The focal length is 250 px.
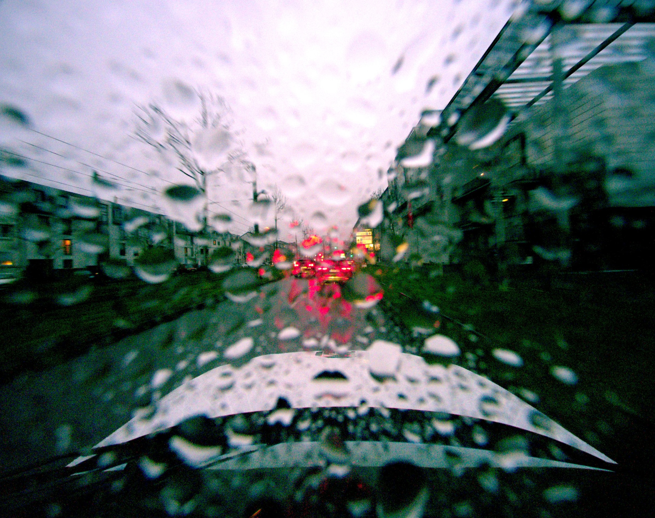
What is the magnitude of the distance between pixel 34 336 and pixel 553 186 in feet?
89.7

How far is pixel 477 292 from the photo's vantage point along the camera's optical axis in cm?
859

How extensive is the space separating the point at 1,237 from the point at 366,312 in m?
42.9

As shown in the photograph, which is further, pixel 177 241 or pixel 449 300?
pixel 177 241

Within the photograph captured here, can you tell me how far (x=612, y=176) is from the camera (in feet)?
54.6

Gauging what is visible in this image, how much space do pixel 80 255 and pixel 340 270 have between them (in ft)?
147

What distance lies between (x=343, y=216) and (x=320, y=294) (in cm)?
2071

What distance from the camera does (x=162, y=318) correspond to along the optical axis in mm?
6316

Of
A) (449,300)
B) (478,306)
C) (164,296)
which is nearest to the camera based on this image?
(478,306)

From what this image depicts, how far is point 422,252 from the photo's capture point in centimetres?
4131

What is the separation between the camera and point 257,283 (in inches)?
562

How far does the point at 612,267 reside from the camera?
1585 centimetres

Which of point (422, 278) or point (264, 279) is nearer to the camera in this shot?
point (422, 278)

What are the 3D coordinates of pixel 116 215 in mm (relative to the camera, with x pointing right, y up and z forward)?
(-38024, 7410, 43284)

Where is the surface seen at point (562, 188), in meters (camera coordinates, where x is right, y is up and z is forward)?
(14.75, 4.34, 15.70)

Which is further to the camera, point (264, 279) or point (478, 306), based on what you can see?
point (264, 279)

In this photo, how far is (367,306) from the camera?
31.1 metres

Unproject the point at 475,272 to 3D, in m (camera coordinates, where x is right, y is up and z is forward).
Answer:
(10.55, -1.09, 17.96)

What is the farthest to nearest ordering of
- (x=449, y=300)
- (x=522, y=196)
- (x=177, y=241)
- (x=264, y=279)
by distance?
(x=177, y=241) > (x=522, y=196) > (x=264, y=279) > (x=449, y=300)

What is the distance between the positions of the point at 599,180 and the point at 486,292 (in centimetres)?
1703

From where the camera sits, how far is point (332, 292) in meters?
11.9

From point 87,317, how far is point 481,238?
3596 cm

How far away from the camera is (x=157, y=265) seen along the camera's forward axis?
169ft
